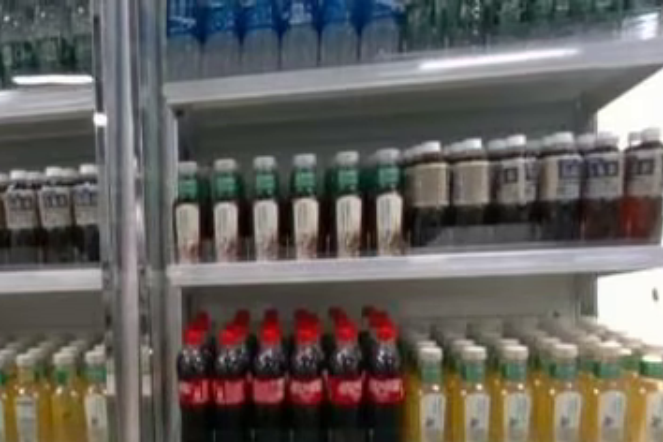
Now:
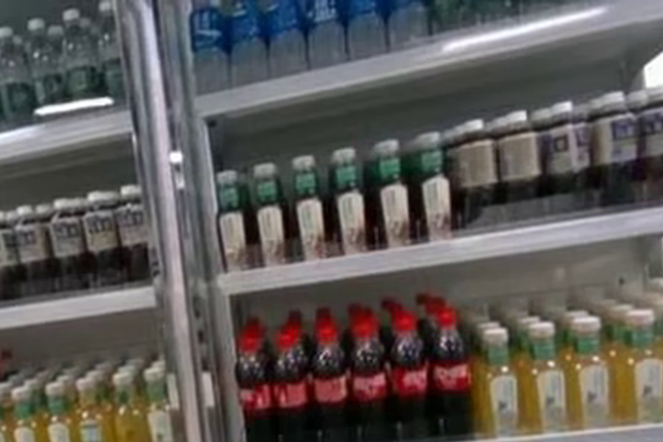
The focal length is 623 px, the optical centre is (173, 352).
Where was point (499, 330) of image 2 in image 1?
[434, 349]
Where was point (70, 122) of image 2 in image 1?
[35, 93]
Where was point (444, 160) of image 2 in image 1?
[400, 177]
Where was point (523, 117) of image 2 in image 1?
[479, 144]
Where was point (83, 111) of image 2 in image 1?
[50, 83]
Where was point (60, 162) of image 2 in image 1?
[23, 132]
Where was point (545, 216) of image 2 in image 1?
[489, 243]
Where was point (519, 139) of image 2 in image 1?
[473, 166]
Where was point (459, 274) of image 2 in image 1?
[404, 291]
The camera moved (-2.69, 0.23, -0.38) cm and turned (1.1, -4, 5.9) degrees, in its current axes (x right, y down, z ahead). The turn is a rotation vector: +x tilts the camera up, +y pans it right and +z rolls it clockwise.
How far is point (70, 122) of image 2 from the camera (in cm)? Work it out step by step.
In image 1: (35, 93)
Lens distortion: small
Without the rotation = (35, 93) rotated by (-1.1, 4, -5.9) degrees = (56, 123)
Shift in x = 56 - 70 = -14 px
Pixels from centre = 56 - 173 = -117 px
Depth = (focal length * move right - pixels from centre * move ahead) / shift = (623 * (-2.69) - (-117) * (-0.38)) / (-14) = (-1675.87 - 44.46) / (-14) = -1720.33 / (-14) = 122.9 cm
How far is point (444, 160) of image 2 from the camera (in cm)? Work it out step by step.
In image 1: (400, 177)
Lens distortion: small
Without the rotation = (400, 177) rotated by (-1.1, 4, -5.9) degrees = (430, 160)
Shift in x = 430 - 444 = -14 px
Pixels from centre = 430 - 173 = 257 px
Depth = (focal length * move right - pixels from centre * move ahead) / shift = (623 * (-2.69) - 257 * (-0.38)) / (-14) = (-1675.87 - (-97.66)) / (-14) = -1578.21 / (-14) = 112.7 cm
